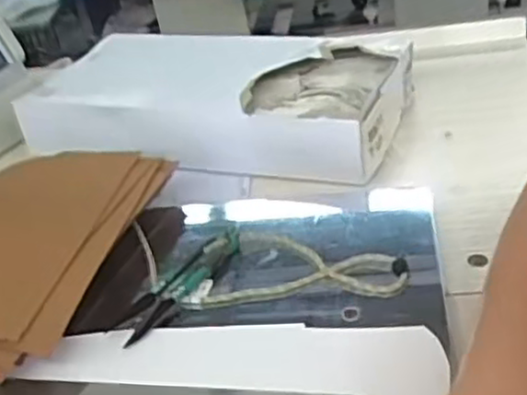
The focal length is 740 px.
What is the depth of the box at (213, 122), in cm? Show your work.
Opposite edges: (14, 100), (410, 103)
Physical size across the view ≈ 33.7 cm
Apparent size = √((410 - 14)² + (103 - 100)²) = 396 px
Distance from the camera = focal length × physical size / apparent size = 740 × 33.7 / 396 = 63.0 cm
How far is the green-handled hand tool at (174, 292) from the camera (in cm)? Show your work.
Opposite edges: (113, 328), (233, 226)
Physical size across the view ≈ 9.3 cm
Apparent size = √((233 - 113)² + (328 - 226)²) = 157 px
Distance from the camera = focal length × physical size / apparent size = 740 × 9.3 / 157 = 43.8 cm
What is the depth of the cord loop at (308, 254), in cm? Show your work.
Opposite edges: (185, 297), (408, 283)
Physical size across the view ≈ 13.4 cm
Apparent size = √((408 - 185)² + (297 - 283)²) = 223 px
Distance from the camera = focal length × physical size / apparent size = 740 × 13.4 / 223 = 44.5 cm
